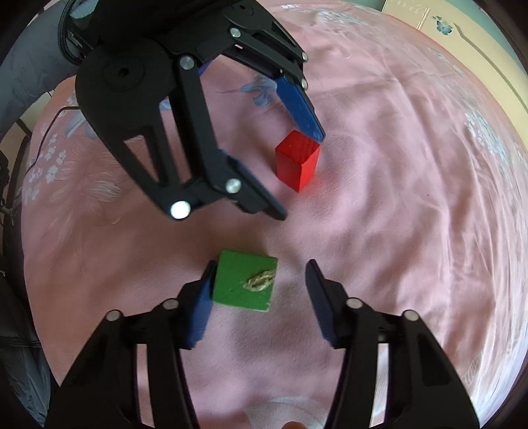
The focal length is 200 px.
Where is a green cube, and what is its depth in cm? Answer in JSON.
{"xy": [244, 280], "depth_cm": 9.7}
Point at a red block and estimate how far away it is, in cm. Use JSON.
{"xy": [297, 152], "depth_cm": 11.1}
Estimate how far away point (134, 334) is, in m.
0.06
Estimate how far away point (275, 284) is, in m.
0.12
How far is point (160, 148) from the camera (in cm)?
6.7
